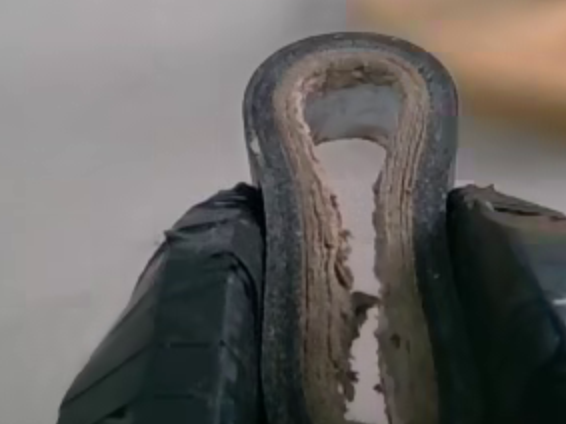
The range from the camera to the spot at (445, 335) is 76 mm.
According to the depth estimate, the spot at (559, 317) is 65 mm from the camera.
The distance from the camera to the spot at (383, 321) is 80 mm.
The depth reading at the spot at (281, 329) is 76 mm.
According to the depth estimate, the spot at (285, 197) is 89 mm from the camera.
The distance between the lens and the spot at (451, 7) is 197 mm.
